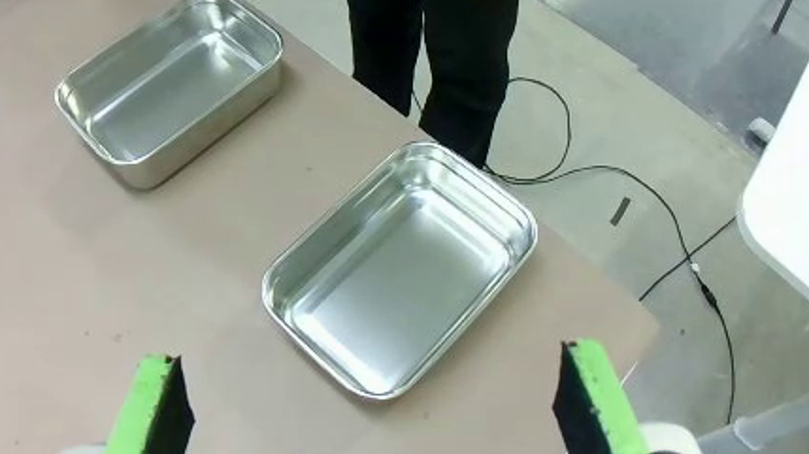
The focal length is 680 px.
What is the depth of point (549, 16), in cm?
188.2
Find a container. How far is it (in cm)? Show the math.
Position in the image: (166, 89)
Edge pixels: (91, 145), (260, 19)
Apparent size = √((260 − 91)² + (145 − 19)²) = 211 px
Physical size ≈ 18.9 cm
Depth = focal length × physical size / apparent size = 680 × 18.9 / 211 = 60.9 cm
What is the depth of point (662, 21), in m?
1.873
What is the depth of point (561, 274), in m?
0.516
